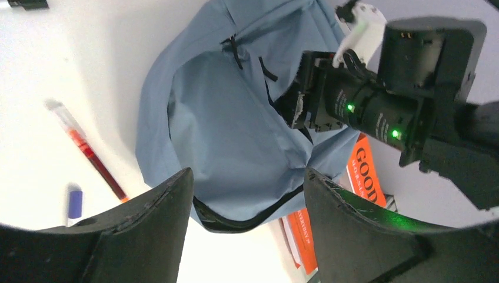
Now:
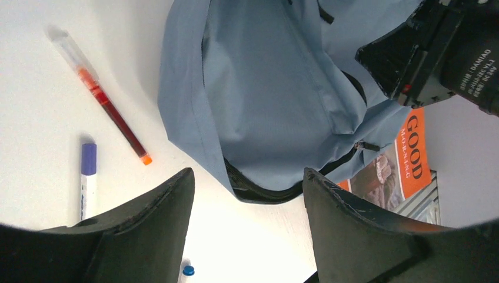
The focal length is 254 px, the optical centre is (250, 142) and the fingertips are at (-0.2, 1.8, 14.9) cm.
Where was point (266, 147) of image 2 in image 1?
[230, 184]
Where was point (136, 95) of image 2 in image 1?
[118, 149]
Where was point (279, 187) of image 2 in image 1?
[242, 217]
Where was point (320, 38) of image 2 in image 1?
[267, 93]
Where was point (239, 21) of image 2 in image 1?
[200, 86]
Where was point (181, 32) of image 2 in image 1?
[153, 98]
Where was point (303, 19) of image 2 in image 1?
[252, 80]
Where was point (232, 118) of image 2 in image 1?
[198, 161]
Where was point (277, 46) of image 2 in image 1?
[234, 102]
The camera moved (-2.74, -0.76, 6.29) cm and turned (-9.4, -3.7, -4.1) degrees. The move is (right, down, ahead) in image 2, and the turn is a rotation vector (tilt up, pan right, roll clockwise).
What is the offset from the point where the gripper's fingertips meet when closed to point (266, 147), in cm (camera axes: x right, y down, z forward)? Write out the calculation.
Match in image 1: (230, 184)
Lens distortion: small
Without the rotation = (230, 184) rotated by (9.4, 3.7, 4.1) degrees = (245, 141)
Shift in x = 245 - 266 = -21 px
Pixels from centre = 245 - 250 = -5 px
Depth = (focal length × move right - pixels from centre × move ahead) / shift = (254 × (-2.74) - (-5) × 6.29) / (-21) = (-695.96 - (-31.45)) / (-21) = -664.51 / (-21) = 31.6 cm
Right of the camera = (x - centre x) × depth / focal length = (266 - 250) × 31.6 / 254 = 2.0 cm
Down from the camera = (y - centre y) × depth / focal length = (147 - 142) × 31.6 / 254 = 0.6 cm
Offset = (right, down, depth) - fingertips = (2.0, 0.6, 31.6) - (-0.2, 1.8, 14.9) = (2.2, -1.2, 16.7) cm
Between the fingers? no
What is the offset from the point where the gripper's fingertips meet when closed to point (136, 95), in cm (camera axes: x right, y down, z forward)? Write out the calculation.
Match in image 1: (118, 149)
Lens distortion: small
Without the rotation = (118, 149) rotated by (9.4, 3.7, 4.1) degrees = (138, 99)
Shift in y = 99 - 95 = 4 px, too small to triangulate
Estimated depth ≈ 26.7 cm
Right of the camera = (x - centre x) × depth / focal length = (136 - 250) × 26.7 / 254 = -12.0 cm
Down from the camera = (y - centre y) × depth / focal length = (95 - 142) × 26.7 / 254 = -4.9 cm
Offset = (right, down, depth) - fingertips = (-12.0, -4.9, 26.7) - (-0.2, 1.8, 14.9) = (-11.8, -6.7, 11.8) cm
Between the fingers? no
